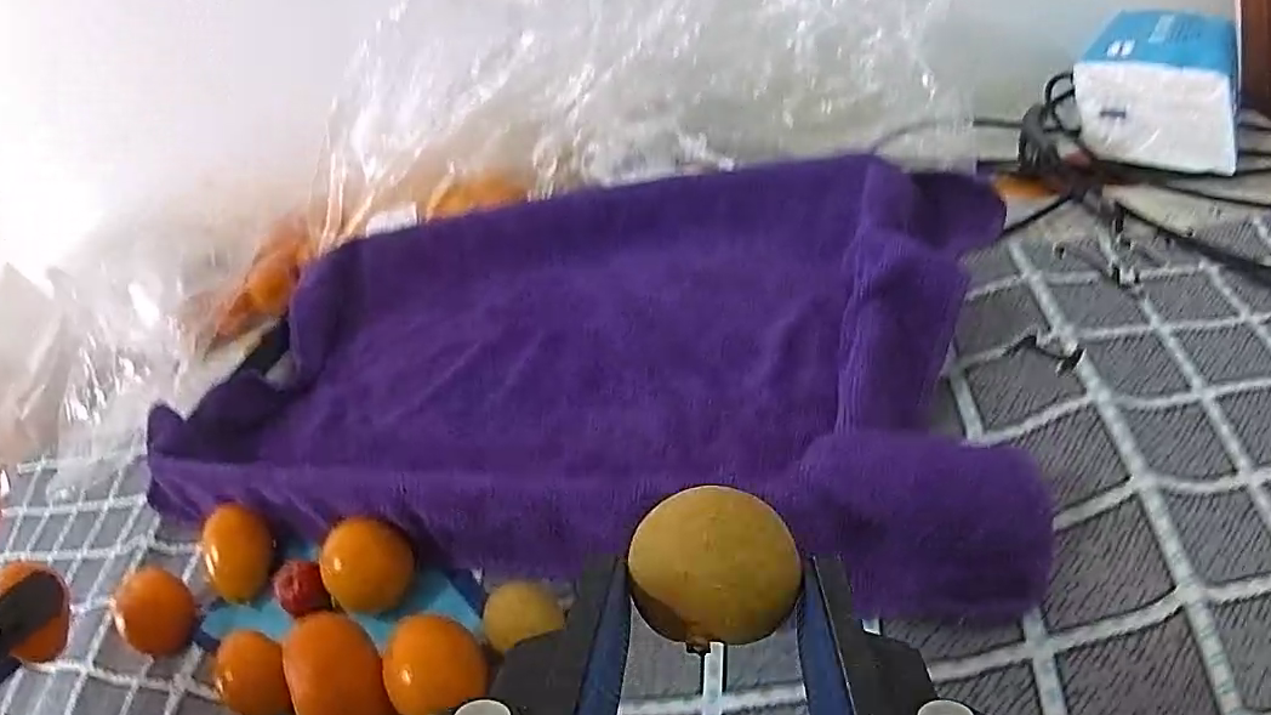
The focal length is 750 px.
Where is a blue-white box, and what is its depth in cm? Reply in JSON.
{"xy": [1160, 73], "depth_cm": 30.5}
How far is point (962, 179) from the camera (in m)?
0.318
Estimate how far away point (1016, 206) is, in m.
0.337
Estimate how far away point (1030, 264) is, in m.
0.288
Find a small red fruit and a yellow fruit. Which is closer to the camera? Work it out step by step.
Small red fruit: at (297, 582), depth ≈ 23.5 cm
Yellow fruit: at (714, 566), depth ≈ 11.2 cm
Comparison: 11.2 < 23.5
Closer: yellow fruit
